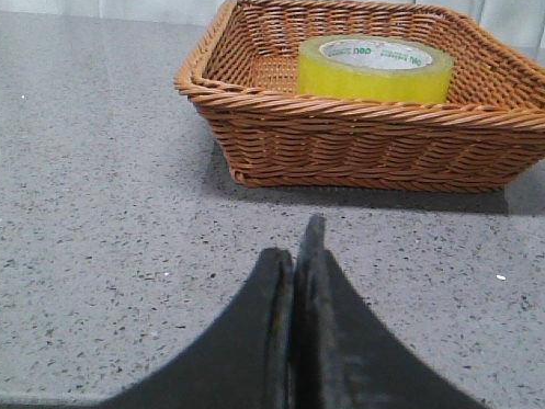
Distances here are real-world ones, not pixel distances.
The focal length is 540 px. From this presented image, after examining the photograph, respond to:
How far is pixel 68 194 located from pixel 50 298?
9.1 centimetres

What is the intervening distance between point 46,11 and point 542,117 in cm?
68.3

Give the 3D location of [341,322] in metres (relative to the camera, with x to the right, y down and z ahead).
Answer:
(0.011, 0.018, 0.085)

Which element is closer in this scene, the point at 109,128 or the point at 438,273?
the point at 438,273

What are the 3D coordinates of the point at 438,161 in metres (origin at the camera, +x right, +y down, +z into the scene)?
(0.095, -0.024, 0.302)

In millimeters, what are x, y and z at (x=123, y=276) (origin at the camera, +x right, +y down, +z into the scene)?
(-66, 32, 248)

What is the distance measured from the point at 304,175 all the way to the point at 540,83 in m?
0.170

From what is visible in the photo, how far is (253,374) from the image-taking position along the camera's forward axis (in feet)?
0.231

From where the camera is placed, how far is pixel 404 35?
22.13 inches

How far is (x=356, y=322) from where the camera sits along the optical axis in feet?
0.282

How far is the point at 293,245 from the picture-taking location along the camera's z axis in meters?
0.275

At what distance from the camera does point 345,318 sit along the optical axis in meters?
0.087

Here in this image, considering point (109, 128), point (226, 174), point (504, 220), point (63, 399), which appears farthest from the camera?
point (109, 128)

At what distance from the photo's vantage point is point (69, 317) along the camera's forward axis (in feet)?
0.739

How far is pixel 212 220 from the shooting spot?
0.293m

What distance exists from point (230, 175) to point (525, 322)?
18.6cm

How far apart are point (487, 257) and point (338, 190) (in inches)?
3.76

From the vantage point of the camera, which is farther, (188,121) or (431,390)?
(188,121)

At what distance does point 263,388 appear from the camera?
0.068 metres

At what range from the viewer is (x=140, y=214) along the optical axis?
0.295 meters

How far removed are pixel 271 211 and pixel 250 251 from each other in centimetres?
4.2

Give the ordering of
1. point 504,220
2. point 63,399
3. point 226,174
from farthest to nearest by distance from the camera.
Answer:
point 226,174, point 504,220, point 63,399

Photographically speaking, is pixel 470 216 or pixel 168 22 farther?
pixel 168 22
